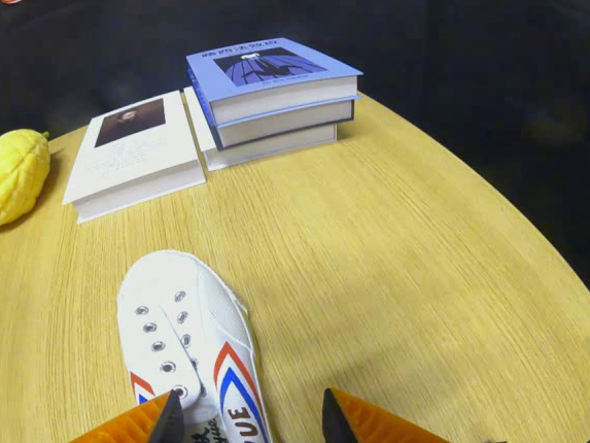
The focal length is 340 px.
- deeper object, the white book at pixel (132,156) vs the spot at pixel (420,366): the white book at pixel (132,156)
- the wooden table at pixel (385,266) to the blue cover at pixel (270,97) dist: 22 cm
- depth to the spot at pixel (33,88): 50 cm
